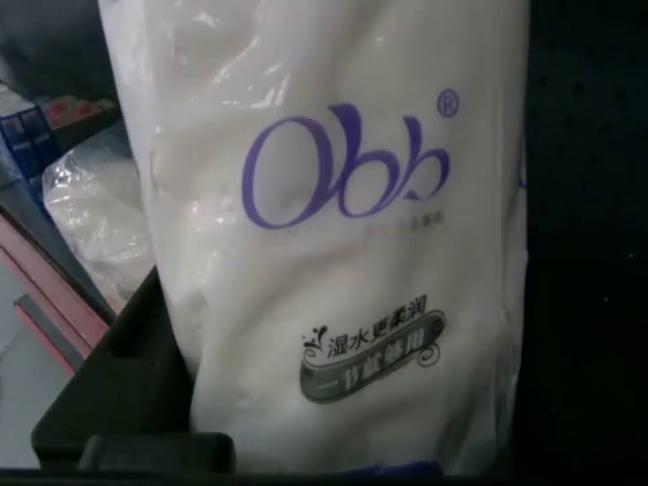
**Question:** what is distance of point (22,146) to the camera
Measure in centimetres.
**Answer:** Around 46.6 cm.

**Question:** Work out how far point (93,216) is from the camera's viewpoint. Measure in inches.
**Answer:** It's about 10.6 in away.

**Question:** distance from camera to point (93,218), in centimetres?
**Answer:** 26.9 cm or so.

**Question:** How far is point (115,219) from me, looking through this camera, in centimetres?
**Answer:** About 26.5 cm from the camera.

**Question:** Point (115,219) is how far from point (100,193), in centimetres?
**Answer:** Somewhere around 2.7 cm.

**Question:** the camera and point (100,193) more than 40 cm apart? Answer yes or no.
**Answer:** No

